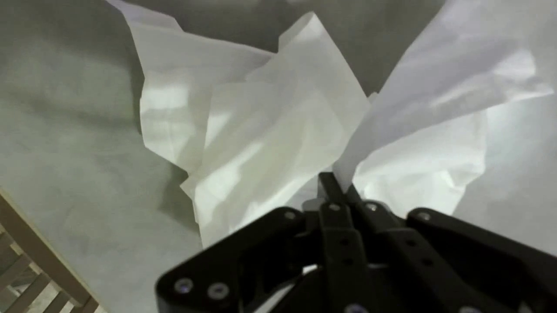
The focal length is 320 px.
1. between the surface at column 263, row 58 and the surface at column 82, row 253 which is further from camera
the surface at column 82, row 253
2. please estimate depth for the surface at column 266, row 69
0.225m
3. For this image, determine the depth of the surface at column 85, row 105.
0.272m
